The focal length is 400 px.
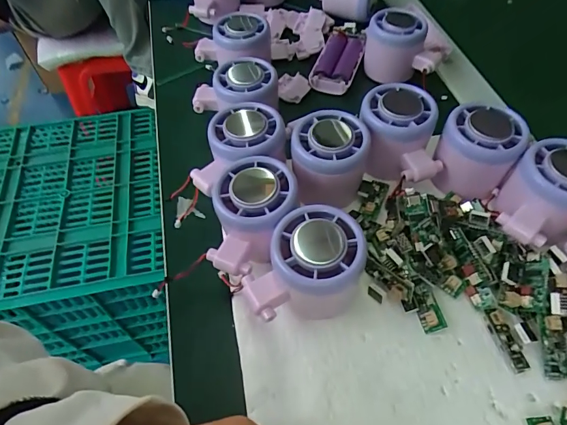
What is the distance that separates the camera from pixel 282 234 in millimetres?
235

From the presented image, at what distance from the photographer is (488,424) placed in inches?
8.77

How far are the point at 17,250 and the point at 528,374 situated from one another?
2.475 ft

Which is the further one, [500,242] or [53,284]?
[53,284]

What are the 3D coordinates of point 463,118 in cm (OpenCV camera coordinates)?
(12.9, -6.7, 28.3)

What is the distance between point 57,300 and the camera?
673 millimetres

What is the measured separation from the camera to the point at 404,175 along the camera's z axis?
289mm

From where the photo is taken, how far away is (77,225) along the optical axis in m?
0.723

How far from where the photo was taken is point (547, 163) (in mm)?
261

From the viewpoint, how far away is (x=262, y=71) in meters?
0.334

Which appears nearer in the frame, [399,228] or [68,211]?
[399,228]

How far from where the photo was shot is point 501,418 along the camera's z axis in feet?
0.736

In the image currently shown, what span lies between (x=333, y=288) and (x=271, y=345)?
6.3cm

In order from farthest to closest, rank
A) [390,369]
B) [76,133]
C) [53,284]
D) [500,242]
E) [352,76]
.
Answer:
[76,133] → [53,284] → [352,76] → [500,242] → [390,369]

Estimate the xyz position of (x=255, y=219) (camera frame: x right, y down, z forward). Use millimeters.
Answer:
(-17, 4, 242)

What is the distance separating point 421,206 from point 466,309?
7.3 cm

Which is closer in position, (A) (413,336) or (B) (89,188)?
(A) (413,336)

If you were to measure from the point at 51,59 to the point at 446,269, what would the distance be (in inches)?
35.73

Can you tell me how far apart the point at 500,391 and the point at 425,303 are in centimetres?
6.3

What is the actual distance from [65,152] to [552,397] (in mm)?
868

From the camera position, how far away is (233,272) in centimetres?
25.4

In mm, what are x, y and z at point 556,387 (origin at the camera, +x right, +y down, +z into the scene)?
(159, 102, 231)

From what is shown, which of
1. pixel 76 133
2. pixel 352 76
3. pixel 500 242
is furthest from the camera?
pixel 76 133
